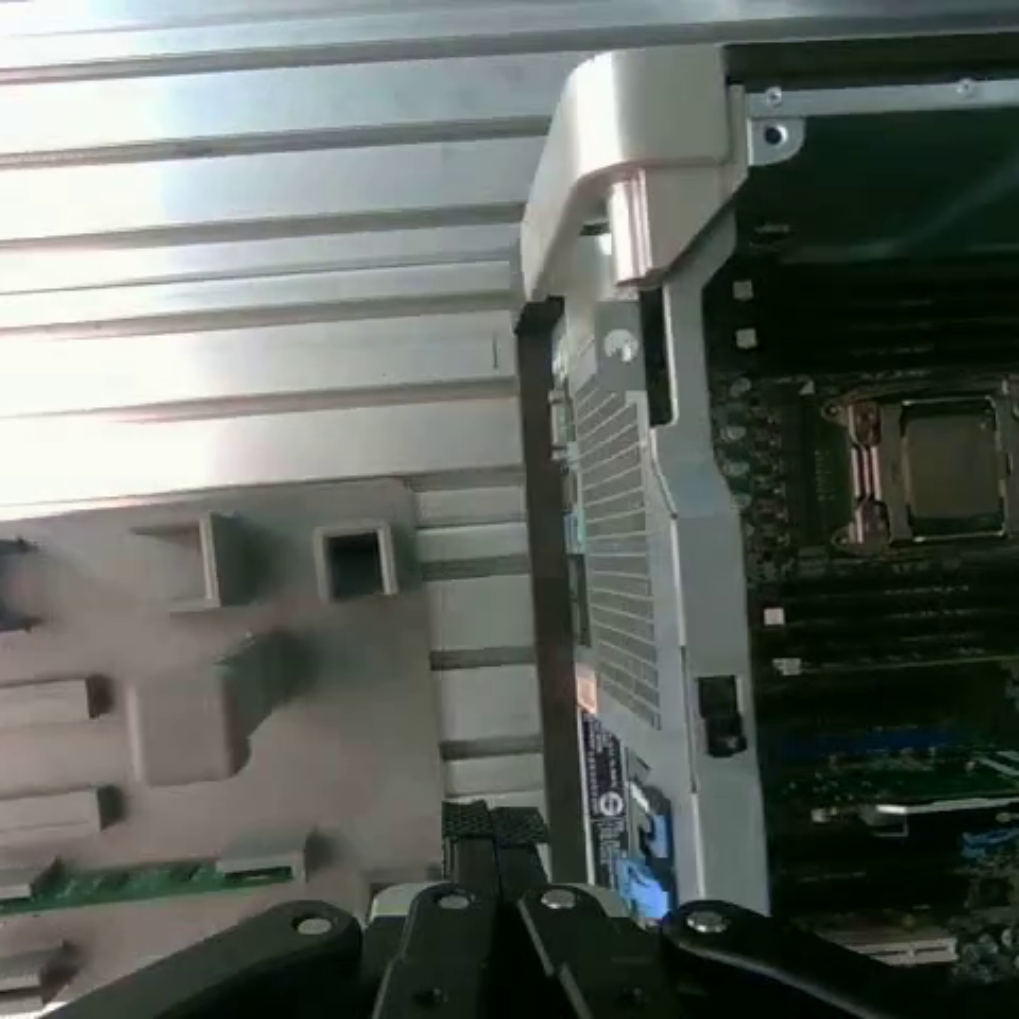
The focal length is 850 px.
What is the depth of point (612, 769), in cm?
35.1
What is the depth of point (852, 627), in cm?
35.6
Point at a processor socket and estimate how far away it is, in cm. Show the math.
Pixel: (947, 461)
Endpoints: (934, 389), (947, 539)
Size in the image = sqrt((947 - 934)^2 + (539 - 389)^2) = 151 px
Physical size: about 6.5 cm
Distance = focal length * physical size / size in the image = 850 * 6.5 / 151 = 36.6 cm
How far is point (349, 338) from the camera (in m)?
0.374
